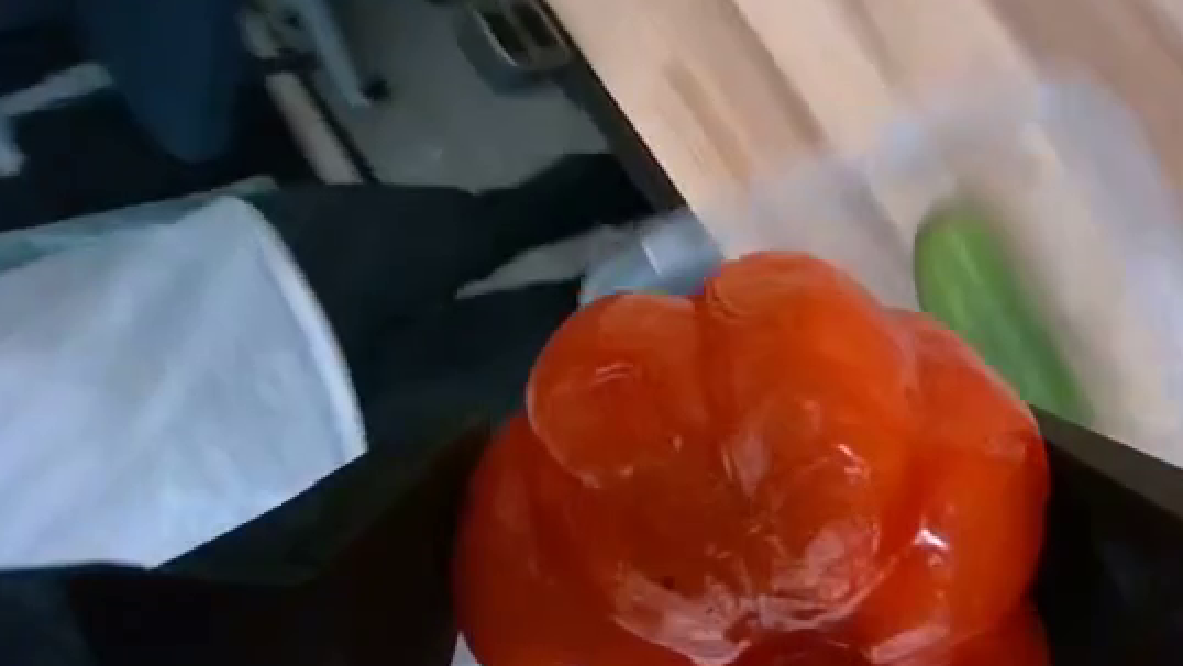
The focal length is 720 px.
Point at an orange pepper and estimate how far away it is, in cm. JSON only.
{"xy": [753, 519], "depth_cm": 7.3}
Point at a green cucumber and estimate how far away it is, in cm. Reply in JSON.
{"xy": [973, 295], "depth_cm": 31.5}
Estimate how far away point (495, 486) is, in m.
0.084
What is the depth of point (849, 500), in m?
0.071
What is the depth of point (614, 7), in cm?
38.7
